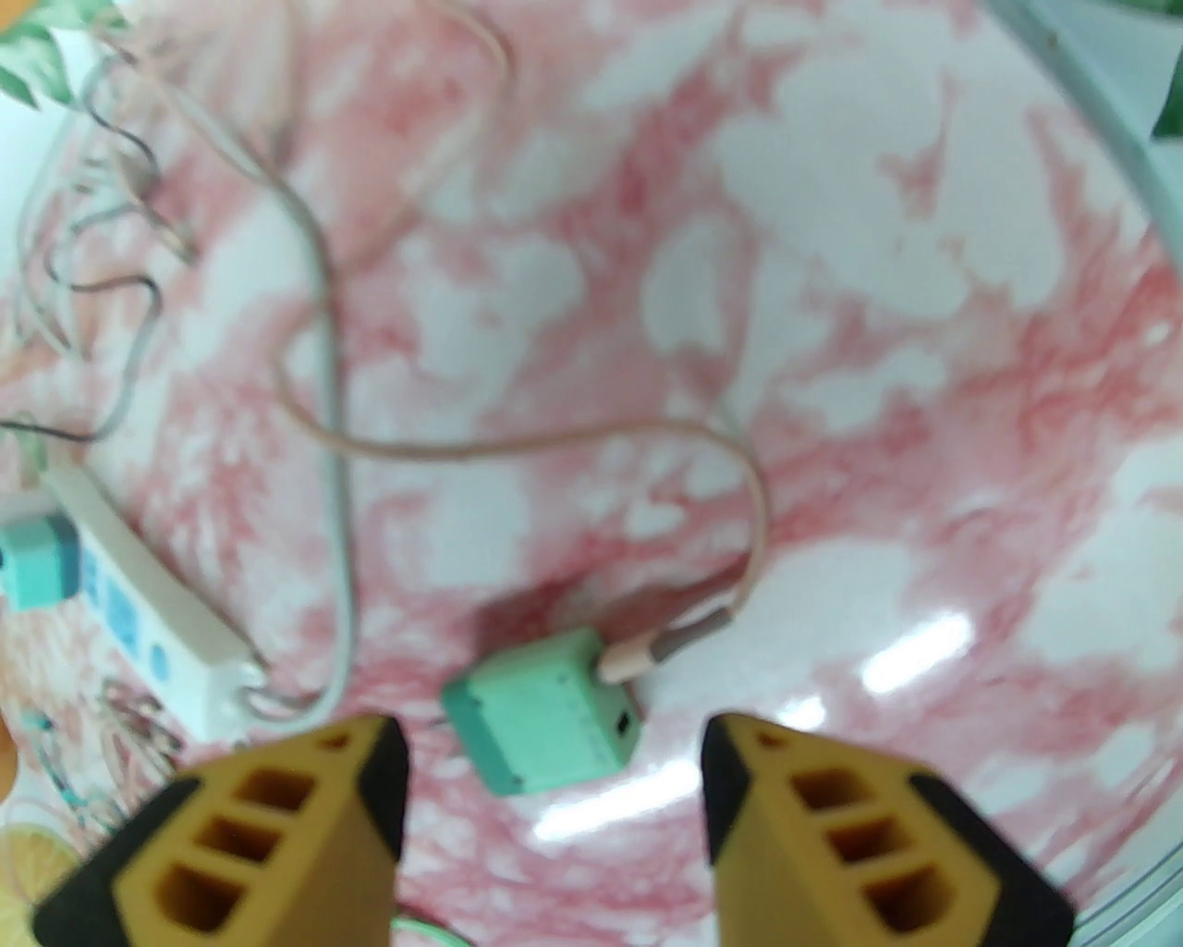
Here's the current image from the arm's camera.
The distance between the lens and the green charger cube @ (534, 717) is 6.0 inches.
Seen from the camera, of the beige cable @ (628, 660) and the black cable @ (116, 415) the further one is the black cable.
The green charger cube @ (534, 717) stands 1.1 inches high.
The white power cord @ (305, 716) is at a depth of 8.6 inches.
